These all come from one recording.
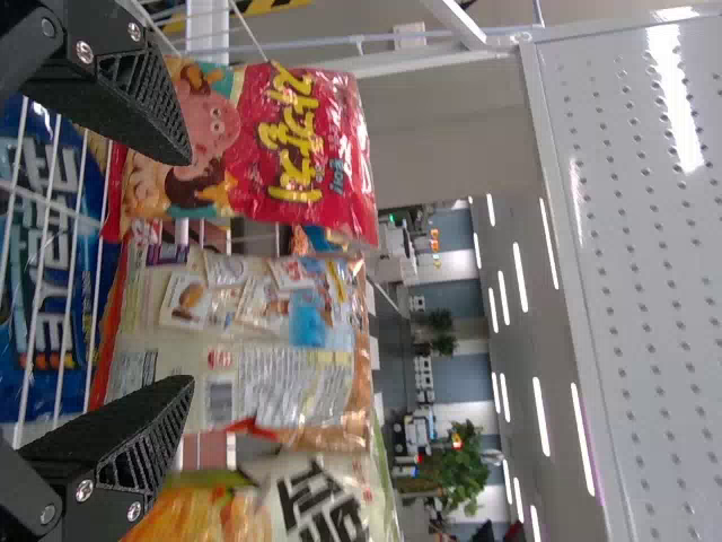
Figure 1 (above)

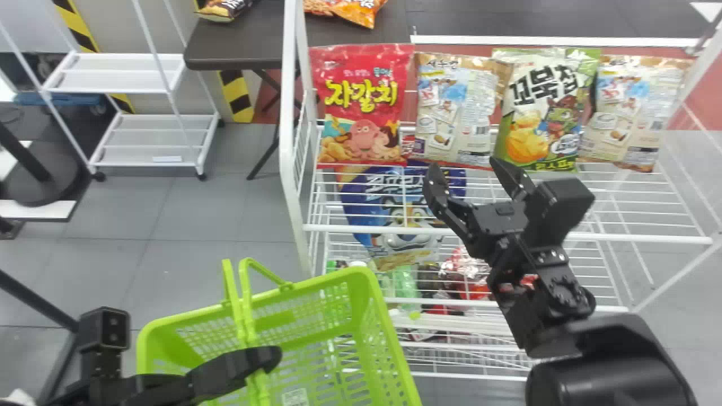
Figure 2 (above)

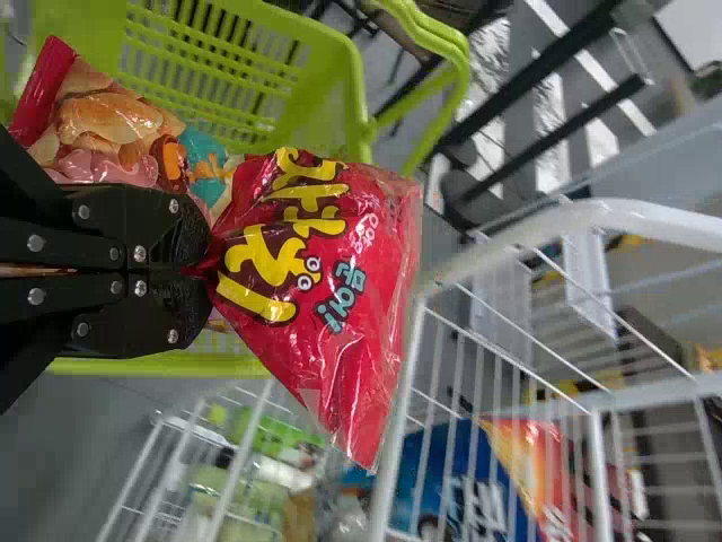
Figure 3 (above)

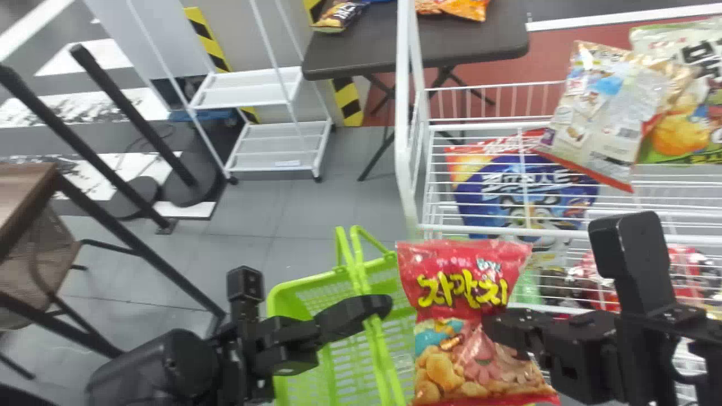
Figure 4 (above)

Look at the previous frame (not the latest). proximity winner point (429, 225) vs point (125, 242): point (125, 242)
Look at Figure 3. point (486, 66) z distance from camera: 315 centimeters
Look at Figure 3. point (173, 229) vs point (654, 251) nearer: point (173, 229)
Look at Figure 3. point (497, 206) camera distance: 233 centimeters
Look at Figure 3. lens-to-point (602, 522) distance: 40 centimeters
